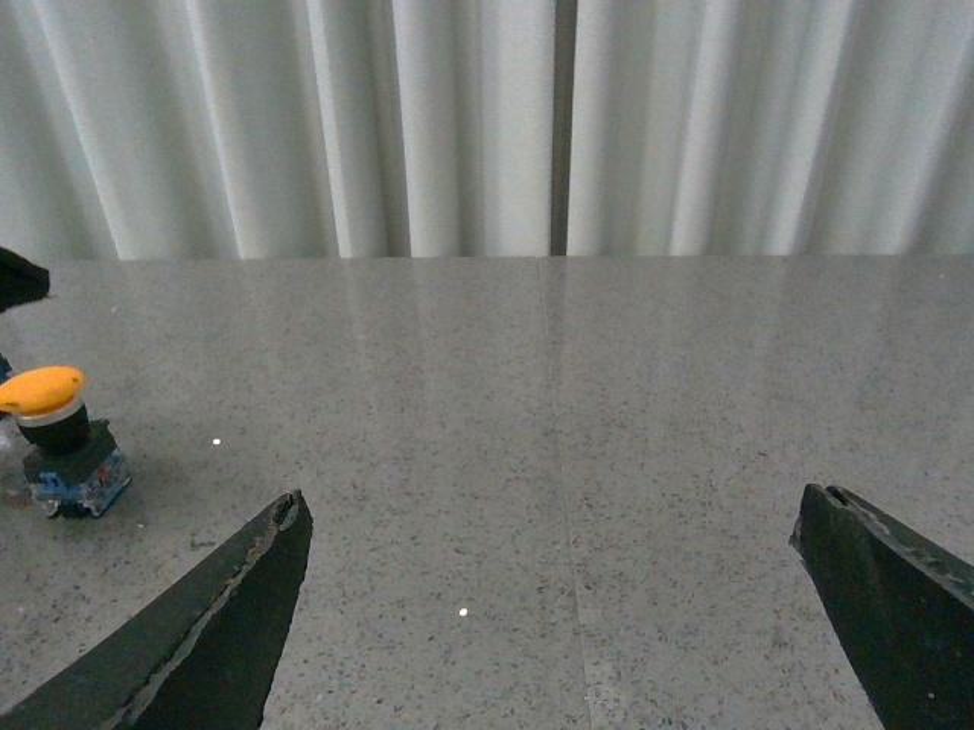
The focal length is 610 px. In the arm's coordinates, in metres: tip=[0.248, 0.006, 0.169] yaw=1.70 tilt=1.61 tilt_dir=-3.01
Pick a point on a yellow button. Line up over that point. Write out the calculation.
Yellow button: pixel (41, 393)
Spot straight below the gripper: below the picture
Offset right in the picture ≈ -0.229 m
Offset up in the picture ≈ 0.176 m
Picture right, in the arm's axes = (cos(yaw), sin(yaw)) = (cos(1.70), sin(1.70)) = (-0.129, 0.992)
Picture up, in the arm's axes = (-sin(yaw), cos(yaw)) = (-0.992, -0.129)
Move = offset right * picture right + offset up * picture up = -0.229 * (-0.129, 0.992) + 0.176 * (-0.992, -0.129) = (-0.145, -0.250) m
Goal = tip + move = (0.248, 0.006) + (-0.145, -0.250) = (0.103, -0.244) m
Distance to move = sqrt((-0.145)^2 + (-0.250)^2) = 0.289 m
Lined up before the move (within 0.02 m)? 0.289 >= 0.02, so no
